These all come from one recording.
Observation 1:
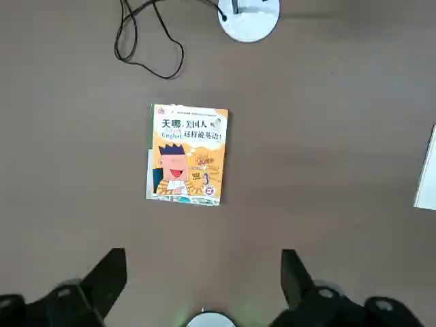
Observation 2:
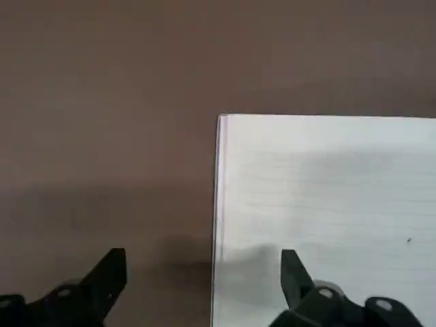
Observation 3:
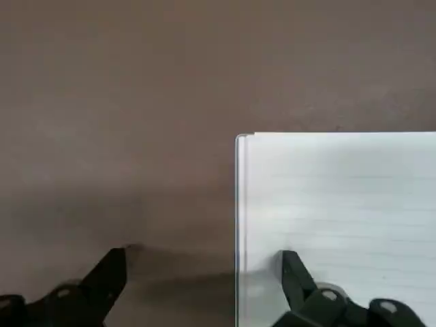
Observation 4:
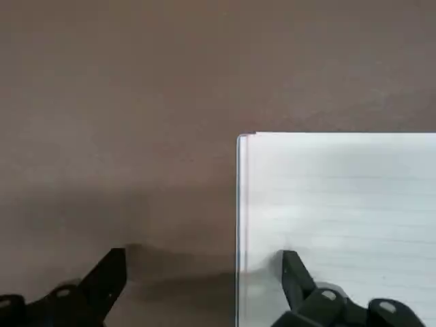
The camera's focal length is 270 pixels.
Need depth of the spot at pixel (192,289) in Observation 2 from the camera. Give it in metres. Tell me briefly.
0.178m or so.
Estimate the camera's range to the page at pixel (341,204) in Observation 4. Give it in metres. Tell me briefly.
Close to 0.146m.
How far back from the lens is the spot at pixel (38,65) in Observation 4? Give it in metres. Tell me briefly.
Around 0.155m.
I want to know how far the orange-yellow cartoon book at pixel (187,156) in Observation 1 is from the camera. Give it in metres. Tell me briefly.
Its depth is about 0.648m.
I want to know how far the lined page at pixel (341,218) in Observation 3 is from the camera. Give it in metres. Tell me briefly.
It's 0.145m away.
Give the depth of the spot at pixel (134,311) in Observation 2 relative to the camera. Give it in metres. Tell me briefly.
Around 0.180m.
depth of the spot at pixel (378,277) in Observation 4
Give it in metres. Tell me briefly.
I'd estimate 0.145m.
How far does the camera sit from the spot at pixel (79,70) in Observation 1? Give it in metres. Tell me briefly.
I'd say 0.641m.
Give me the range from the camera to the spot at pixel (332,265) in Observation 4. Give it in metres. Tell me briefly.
The depth is 0.147m.
